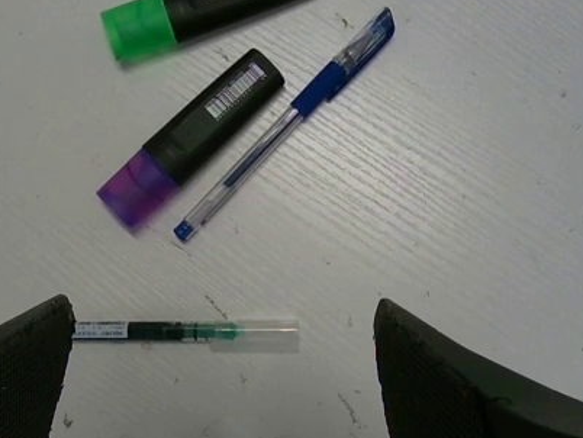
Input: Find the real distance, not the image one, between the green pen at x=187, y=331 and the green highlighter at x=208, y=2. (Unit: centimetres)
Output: about 15.9 centimetres
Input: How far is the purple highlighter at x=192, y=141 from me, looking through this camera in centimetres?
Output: about 26.9 centimetres
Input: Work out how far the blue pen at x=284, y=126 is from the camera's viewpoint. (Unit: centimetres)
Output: about 28.2 centimetres
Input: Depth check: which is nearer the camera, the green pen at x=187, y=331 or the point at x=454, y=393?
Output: the point at x=454, y=393
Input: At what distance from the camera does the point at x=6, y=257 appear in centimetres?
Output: about 28.1 centimetres
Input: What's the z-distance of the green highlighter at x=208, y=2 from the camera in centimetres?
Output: about 27.5 centimetres
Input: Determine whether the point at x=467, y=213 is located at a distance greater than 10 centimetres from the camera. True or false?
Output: true
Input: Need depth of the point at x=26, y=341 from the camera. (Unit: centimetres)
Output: about 11.5 centimetres
